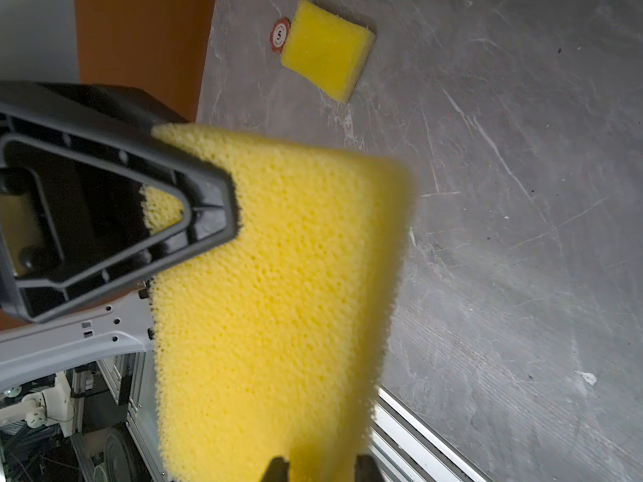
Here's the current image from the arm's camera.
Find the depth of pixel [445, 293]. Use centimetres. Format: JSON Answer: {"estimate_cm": 35}
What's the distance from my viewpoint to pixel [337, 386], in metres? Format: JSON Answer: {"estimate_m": 0.09}
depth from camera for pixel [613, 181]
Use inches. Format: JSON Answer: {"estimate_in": 10}
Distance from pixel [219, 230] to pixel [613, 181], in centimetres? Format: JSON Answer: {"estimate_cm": 29}
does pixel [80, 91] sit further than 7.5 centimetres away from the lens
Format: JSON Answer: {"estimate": true}
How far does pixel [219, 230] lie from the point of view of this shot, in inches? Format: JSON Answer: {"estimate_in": 4}
